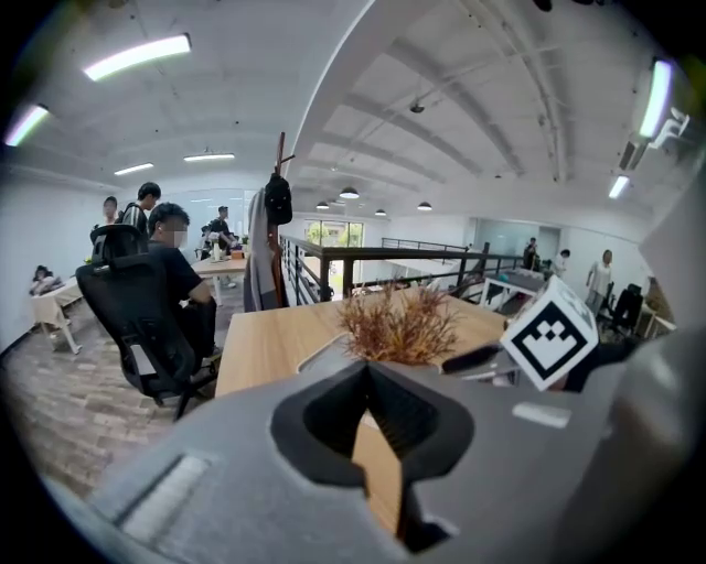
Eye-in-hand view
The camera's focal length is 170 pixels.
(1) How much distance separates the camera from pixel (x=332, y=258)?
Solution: 3.1 ft.
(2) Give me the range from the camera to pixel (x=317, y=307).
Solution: 2.6 ft.
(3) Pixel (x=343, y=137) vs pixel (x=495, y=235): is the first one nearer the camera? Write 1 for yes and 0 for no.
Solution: 1
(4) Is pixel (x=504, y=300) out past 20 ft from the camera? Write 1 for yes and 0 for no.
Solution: 0
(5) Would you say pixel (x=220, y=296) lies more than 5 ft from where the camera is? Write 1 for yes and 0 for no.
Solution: 1
